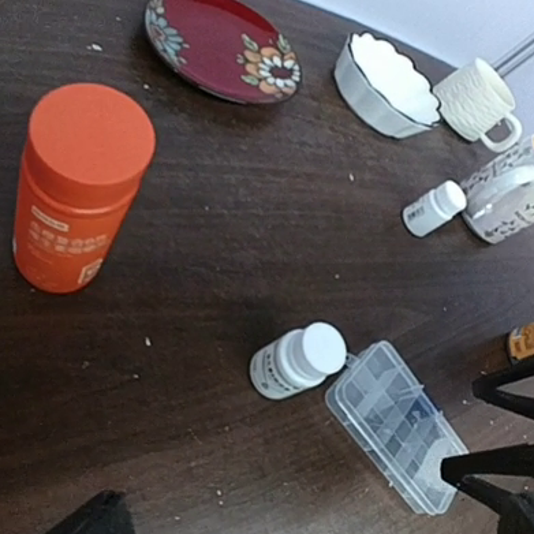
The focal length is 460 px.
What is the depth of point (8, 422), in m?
0.186
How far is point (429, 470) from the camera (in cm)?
32.7
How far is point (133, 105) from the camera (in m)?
0.171
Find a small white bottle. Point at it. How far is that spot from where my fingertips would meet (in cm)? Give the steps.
Where the fingertips would meet: at (317, 525), depth ≈ 9.3 cm
Small white bottle: at (302, 358), depth ≈ 23.8 cm
Ahead = object depth - fingertip depth = 23.8 - 9.3 = 14.5 cm
Right of the fingertips ≈ -0.6 cm
Down from the fingertips ≈ -1.6 cm
Straight-line distance = √(ahead² + right² + down²) = √(14.5² + (-0.6)² + (-1.6)²) = 14.6 cm
